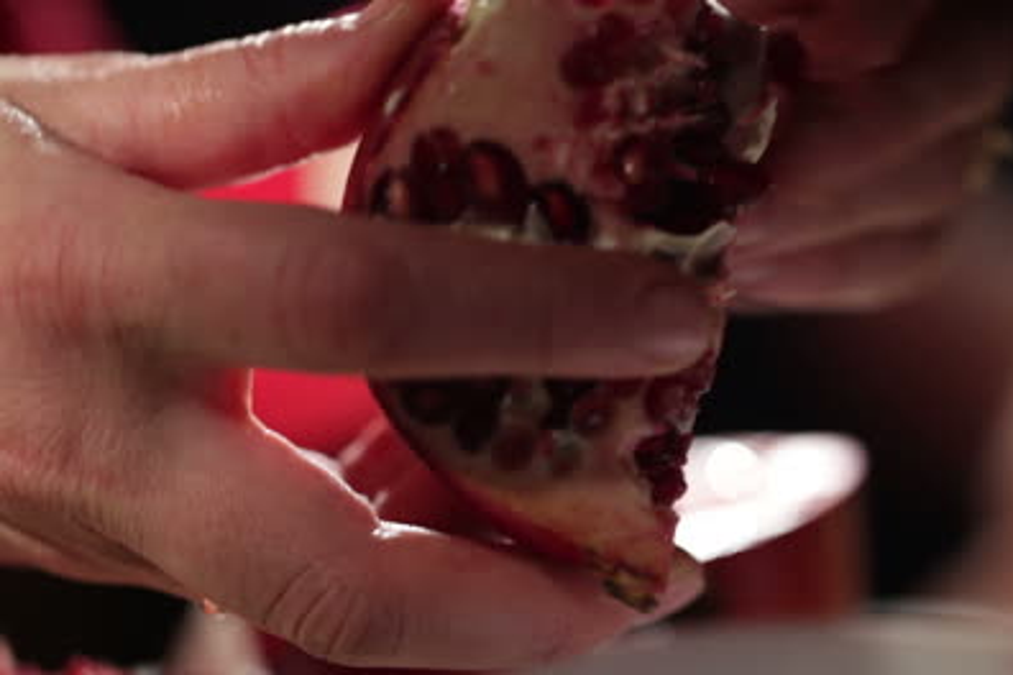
- In this picture, how far from the camera is the pomegranate seed at (686, 210)?
- 0.22m
- In this picture, how far from the camera is the spot at pixel (599, 60)?
- 0.22m
- In this picture, how far from the camera is the spot at pixel (492, 481)?
- 0.23m
- In this picture, how far from the camera is the spot at pixel (11, 116)?
- 0.22m
